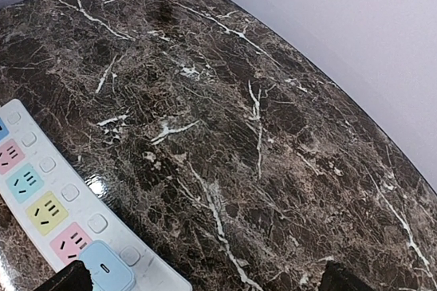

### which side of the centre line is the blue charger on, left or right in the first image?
left

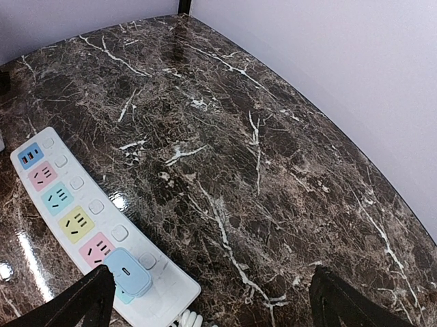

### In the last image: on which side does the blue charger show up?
left

